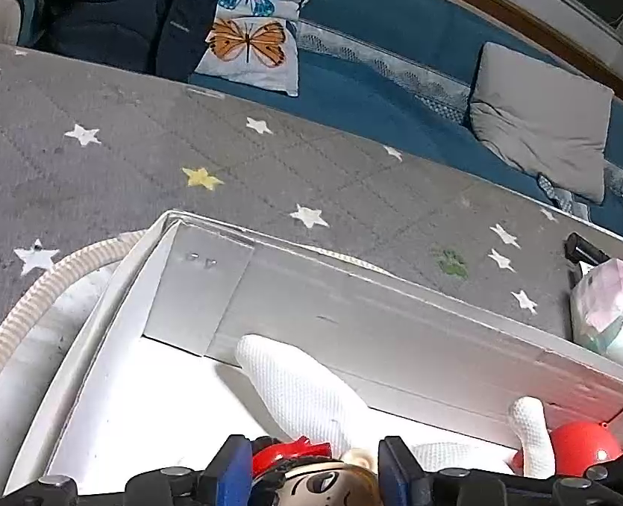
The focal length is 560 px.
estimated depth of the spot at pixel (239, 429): 209 mm
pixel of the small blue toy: Not in the image
